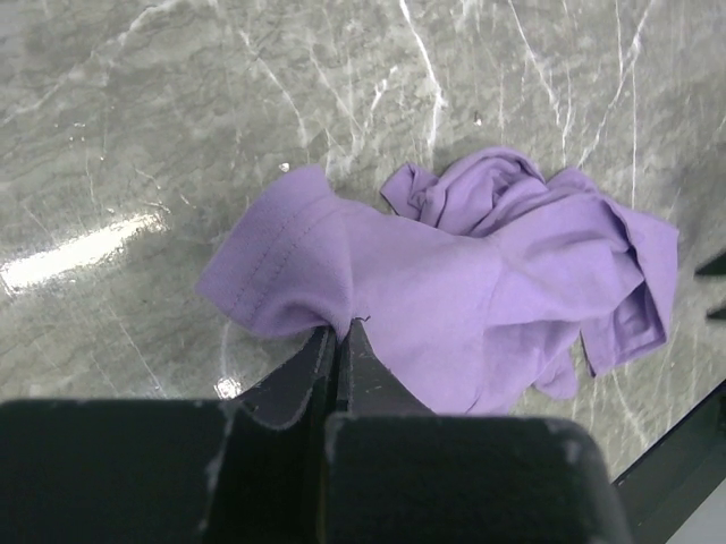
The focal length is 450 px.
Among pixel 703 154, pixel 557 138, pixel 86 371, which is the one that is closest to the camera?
pixel 86 371

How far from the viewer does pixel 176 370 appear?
290mm

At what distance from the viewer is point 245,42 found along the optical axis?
0.297 meters

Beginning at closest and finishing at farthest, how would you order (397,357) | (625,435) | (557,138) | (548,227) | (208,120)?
1. (397,357)
2. (208,120)
3. (548,227)
4. (557,138)
5. (625,435)

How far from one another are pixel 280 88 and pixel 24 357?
23.2 centimetres

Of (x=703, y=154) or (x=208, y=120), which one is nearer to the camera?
(x=208, y=120)

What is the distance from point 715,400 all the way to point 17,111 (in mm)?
756

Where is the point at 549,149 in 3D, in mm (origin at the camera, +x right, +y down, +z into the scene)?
(178, -119, 417)

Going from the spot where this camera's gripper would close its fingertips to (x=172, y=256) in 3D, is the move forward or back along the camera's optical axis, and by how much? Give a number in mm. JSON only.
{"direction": "forward", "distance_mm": 136}

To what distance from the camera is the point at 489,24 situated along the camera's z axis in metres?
0.381

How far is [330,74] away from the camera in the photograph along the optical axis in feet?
1.060

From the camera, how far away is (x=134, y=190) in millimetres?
274

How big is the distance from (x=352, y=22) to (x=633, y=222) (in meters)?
0.288

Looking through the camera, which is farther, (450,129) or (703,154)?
(703,154)

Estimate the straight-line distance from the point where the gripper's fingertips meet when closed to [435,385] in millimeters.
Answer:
135

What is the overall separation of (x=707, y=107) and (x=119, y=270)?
0.642 metres

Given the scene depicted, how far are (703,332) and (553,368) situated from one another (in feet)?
0.913

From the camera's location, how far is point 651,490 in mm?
510

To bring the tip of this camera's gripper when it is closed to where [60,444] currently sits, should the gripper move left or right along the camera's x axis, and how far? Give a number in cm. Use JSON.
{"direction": "left", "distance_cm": 1.6}

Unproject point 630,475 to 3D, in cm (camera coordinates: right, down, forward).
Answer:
(30.2, 22.6, 49.4)

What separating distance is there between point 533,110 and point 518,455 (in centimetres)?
43.6

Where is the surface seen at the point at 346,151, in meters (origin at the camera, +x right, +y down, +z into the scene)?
(-0.011, -0.092, 0.332)

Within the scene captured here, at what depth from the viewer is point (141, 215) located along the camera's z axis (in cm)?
27.6

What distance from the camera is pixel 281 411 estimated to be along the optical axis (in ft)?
0.238

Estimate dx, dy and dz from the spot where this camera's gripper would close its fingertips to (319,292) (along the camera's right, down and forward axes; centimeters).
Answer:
(-0.8, -1.2, 0.2)

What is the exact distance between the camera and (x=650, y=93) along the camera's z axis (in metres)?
0.476

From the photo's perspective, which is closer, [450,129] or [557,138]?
[450,129]
